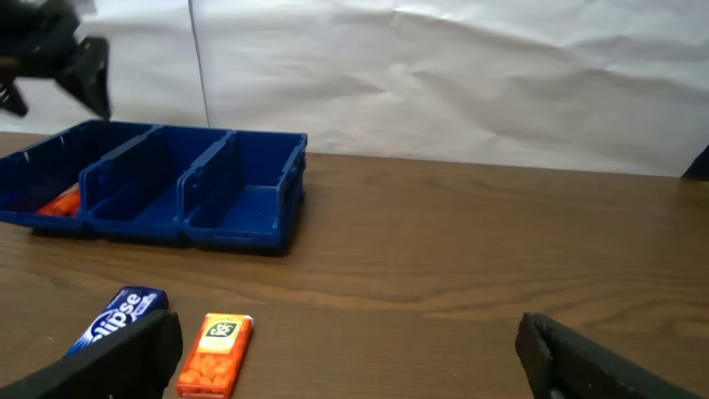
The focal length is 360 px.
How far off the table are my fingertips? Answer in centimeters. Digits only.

17.0

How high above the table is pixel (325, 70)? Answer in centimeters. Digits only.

14.0

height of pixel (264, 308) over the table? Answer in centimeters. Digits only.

0.0

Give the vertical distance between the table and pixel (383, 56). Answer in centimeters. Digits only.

16.5

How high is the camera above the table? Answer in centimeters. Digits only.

24.7

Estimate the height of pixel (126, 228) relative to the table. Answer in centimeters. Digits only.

2.9

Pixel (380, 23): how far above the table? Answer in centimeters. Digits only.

20.8

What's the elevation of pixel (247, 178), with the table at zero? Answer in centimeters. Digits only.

1.7

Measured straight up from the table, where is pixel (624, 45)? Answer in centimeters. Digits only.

19.9

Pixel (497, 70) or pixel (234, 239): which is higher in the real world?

pixel (497, 70)

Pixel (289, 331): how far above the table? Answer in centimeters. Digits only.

0.0

